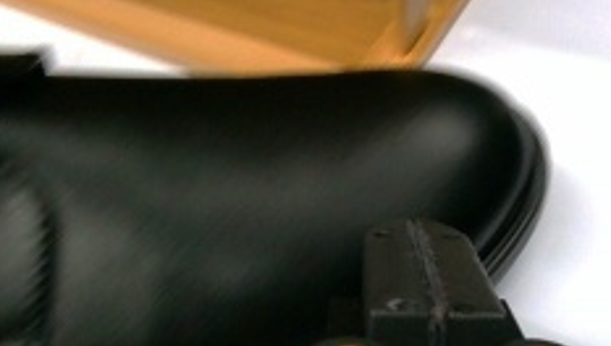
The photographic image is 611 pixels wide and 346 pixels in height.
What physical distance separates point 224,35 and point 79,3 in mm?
78

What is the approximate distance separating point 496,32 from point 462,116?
0.101 m

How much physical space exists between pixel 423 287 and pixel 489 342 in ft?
0.041

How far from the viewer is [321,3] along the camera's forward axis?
0.259 metres

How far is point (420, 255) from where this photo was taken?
9.2 cm

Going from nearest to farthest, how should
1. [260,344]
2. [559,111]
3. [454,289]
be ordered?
[454,289] < [260,344] < [559,111]

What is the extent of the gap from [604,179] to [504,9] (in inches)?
3.85

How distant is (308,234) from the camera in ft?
0.453

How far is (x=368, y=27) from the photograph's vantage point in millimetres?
245

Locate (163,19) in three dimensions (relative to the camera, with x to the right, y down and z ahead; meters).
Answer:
(-0.061, -0.066, 0.262)

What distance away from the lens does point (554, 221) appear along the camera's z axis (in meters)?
0.179

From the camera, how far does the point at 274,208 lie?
0.151 meters

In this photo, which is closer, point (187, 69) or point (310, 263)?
point (310, 263)

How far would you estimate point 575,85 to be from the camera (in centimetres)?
21.6

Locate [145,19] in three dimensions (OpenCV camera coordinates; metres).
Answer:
(-0.070, -0.067, 0.264)

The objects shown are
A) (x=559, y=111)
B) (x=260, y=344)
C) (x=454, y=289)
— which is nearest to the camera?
(x=454, y=289)

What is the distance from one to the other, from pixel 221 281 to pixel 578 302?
103 millimetres

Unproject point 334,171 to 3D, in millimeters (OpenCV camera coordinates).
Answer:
(8, 0, 153)

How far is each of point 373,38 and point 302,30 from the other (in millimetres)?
31

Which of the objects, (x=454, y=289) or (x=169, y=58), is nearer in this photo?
(x=454, y=289)

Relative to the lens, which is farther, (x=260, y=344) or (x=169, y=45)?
(x=169, y=45)

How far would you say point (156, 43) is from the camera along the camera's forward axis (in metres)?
0.253

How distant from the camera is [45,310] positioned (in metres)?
0.146
